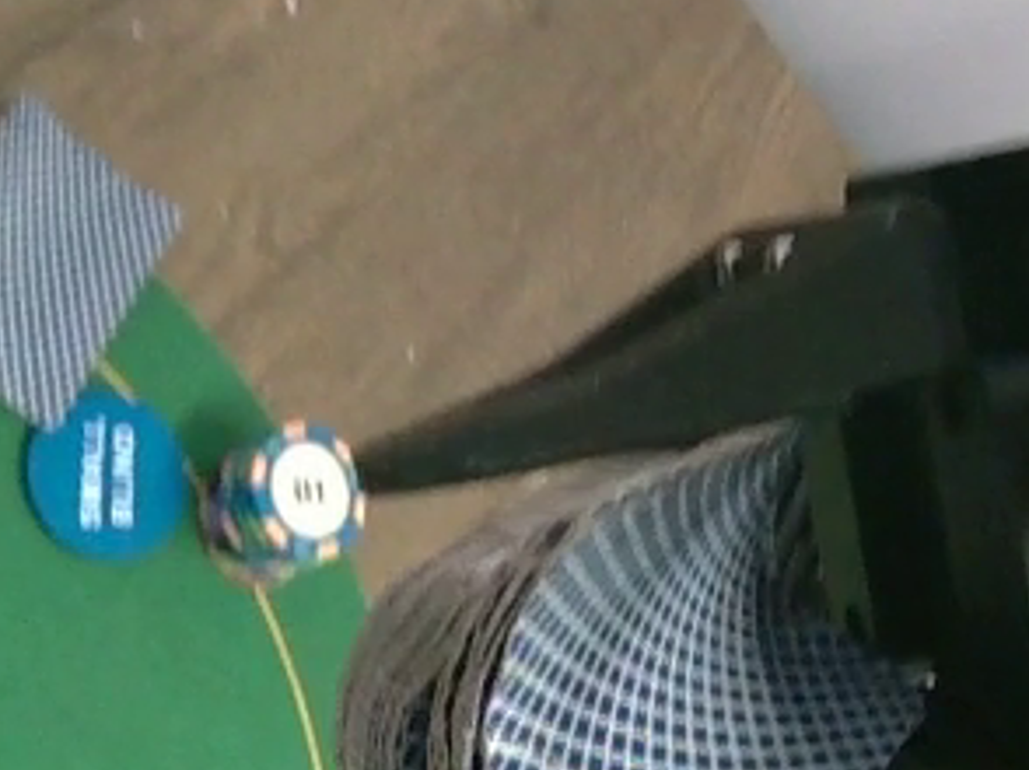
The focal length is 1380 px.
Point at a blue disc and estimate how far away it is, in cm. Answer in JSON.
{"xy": [103, 474], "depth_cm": 39.0}
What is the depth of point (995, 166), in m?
0.18
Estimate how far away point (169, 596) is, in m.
0.40
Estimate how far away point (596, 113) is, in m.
0.62
